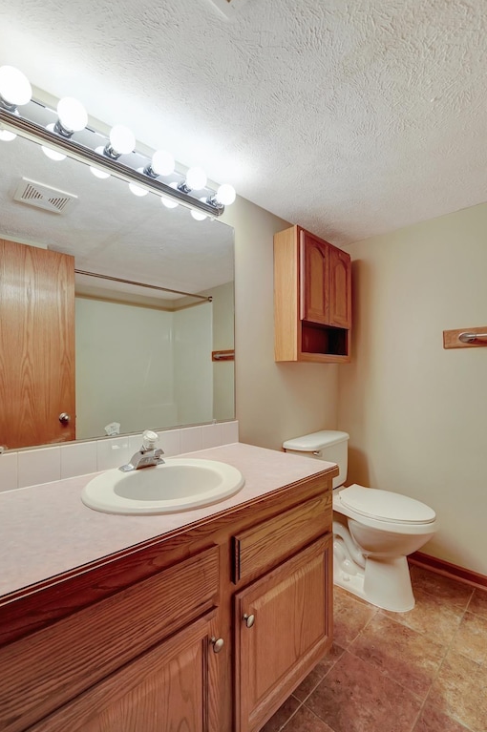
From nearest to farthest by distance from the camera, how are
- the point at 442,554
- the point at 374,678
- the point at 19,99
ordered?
the point at 19,99 < the point at 374,678 < the point at 442,554

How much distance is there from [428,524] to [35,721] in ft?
4.95

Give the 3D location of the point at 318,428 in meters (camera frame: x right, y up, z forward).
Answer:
(0.52, -0.43, 2.12)

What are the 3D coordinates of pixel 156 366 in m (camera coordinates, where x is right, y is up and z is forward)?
(-0.36, -0.01, 1.33)

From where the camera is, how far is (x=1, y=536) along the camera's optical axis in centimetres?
70

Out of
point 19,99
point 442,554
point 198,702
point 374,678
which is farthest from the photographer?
point 442,554

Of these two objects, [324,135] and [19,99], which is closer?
[19,99]

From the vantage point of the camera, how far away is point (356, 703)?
1.05 metres

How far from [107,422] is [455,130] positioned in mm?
1698

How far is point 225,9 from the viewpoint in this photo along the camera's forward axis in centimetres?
84

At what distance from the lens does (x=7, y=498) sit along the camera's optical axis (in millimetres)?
918

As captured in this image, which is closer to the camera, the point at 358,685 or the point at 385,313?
the point at 358,685

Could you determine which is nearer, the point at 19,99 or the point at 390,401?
the point at 19,99

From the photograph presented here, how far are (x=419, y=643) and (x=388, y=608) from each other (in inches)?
8.4

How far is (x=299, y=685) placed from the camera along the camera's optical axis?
44.9 inches

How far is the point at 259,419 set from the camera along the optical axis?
5.66 feet

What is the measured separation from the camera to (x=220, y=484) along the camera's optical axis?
1.00 metres

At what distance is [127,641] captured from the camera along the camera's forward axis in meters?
0.63

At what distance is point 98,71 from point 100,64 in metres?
0.03

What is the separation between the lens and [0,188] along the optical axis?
103 cm

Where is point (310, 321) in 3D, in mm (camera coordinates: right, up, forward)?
(389, 246, 1798)

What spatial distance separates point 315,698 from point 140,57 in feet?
7.17

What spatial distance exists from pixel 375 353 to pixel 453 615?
147 cm
